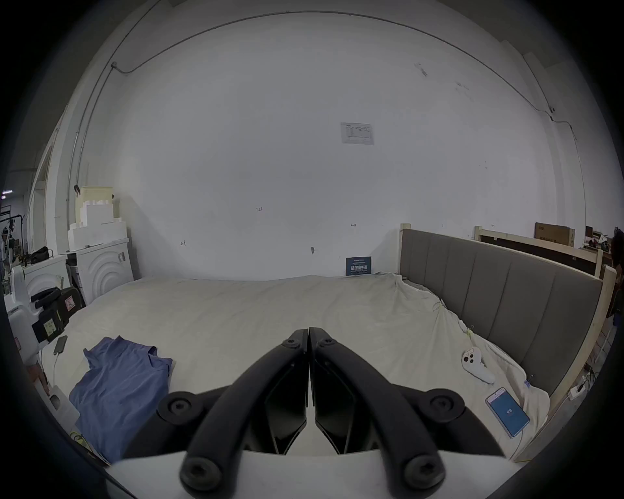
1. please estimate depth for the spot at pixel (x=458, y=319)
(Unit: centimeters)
I'd say 49.1 cm.
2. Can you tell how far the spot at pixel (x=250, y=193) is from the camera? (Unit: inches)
I'd say 44.6 in.
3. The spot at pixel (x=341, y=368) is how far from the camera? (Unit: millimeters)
Roughly 64 mm.
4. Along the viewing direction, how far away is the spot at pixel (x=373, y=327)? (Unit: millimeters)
Looks like 584 mm.
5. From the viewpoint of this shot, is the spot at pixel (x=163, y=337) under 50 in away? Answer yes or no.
Yes.
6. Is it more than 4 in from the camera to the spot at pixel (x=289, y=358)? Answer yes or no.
No.
